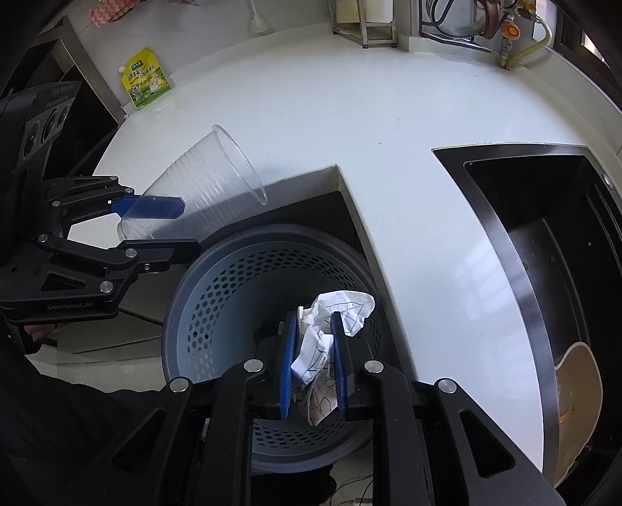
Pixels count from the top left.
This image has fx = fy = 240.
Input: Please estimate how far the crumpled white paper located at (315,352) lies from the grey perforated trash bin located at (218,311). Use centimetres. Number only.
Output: 26.7
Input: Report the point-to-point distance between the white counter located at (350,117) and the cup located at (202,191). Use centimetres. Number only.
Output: 19.1
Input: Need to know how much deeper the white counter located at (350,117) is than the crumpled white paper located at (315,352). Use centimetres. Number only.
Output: 13.0
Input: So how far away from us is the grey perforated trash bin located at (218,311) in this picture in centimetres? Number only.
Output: 32.3
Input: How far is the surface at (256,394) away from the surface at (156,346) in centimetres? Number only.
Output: 92.3
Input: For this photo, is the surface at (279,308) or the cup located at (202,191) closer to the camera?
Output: cup located at (202,191)
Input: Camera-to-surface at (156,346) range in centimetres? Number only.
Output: 73.5
